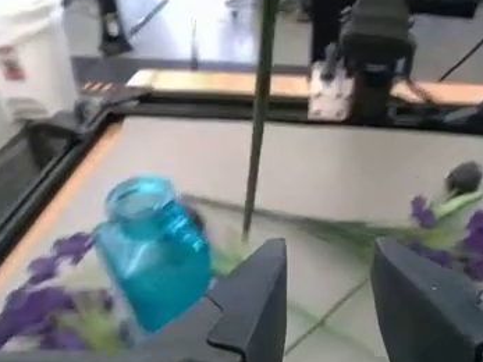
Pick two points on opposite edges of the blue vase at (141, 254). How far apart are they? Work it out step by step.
Physical span ≈ 6.9 cm
Edges: (109, 274), (196, 223)
Apparent span = √((196 − 109)² + (274 − 223)²) = 101 px
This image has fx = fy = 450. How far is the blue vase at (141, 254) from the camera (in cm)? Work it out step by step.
Depth = focal length × physical span / apparent span = 450 × 6.9 / 101 = 30.7 cm
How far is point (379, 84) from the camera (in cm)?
59.0
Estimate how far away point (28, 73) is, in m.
2.12
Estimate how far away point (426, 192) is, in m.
0.50
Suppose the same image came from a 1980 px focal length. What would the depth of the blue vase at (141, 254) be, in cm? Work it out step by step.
Depth = focal length × physical span / apparent span = 1980 × 6.9 / 101 = 135.3 cm
